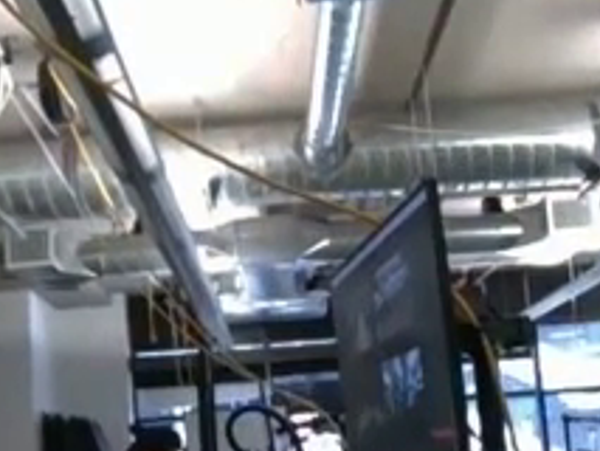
Question: Tell me how far into the scene the surface at [74, 114] sits, measured from the camera. Answer in centimetres. Leave out the unit.
Answer: 403

Question: Which is more close to camera, the surface at [533, 122] or the surface at [100, 54]?
Answer: surface at [100, 54]

Question: nearer the camera? the surface at [488, 204] or the surface at [274, 122]
Answer: surface at [274, 122]

Question: distance from camera to the surface at [116, 280]? Answer in centimetres. Leave out the unit.
Answer: 542

Question: Between the surface at [488, 204] and the surface at [116, 280], how far is it? Answer in centimetres. Leave out the unit.
Answer: 221

Question: How far is the surface at [130, 235] from me, looking through this camera? Answer in centimetres. Leave out the unit.
Answer: 514

